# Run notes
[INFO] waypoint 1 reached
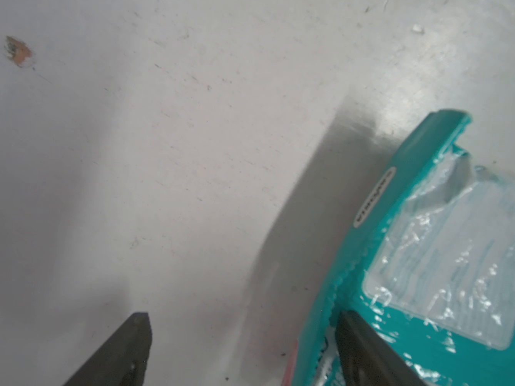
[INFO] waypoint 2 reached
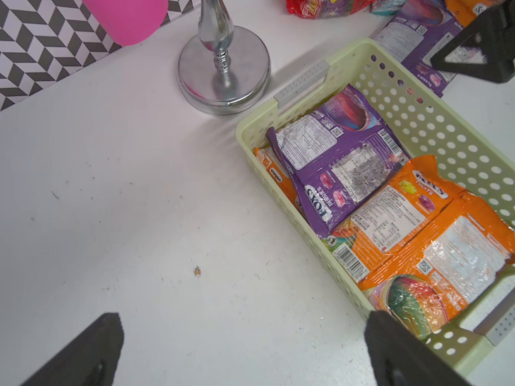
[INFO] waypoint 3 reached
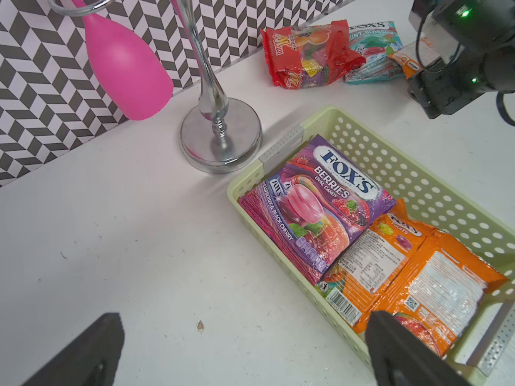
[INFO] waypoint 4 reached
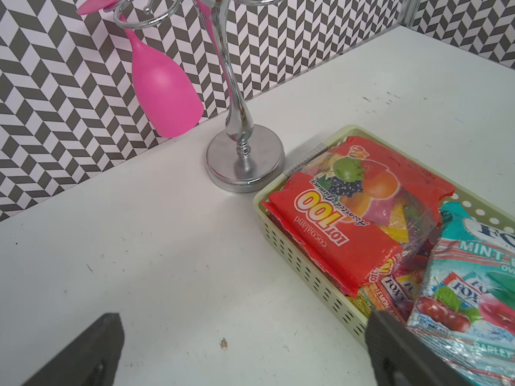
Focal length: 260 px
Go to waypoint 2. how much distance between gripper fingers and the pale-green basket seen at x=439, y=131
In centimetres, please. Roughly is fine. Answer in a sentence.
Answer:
Measured at the fingertips, my distance to the pale-green basket seen at x=439, y=131 is 33 cm.
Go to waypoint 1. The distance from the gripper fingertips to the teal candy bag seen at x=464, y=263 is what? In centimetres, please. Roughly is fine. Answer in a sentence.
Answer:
The teal candy bag seen at x=464, y=263 is located 8 cm from the end effector's fingertips.
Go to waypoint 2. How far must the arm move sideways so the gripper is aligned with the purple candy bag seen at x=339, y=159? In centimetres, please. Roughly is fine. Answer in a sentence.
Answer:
The lateral offset of the purple candy bag seen at x=339, y=159 from the gripper fingertips is 13 cm right.
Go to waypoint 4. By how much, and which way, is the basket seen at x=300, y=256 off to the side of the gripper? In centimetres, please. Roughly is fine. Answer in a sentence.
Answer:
The lateral shift required before the jaws line up with the basket seen at x=300, y=256 is 8 cm right.
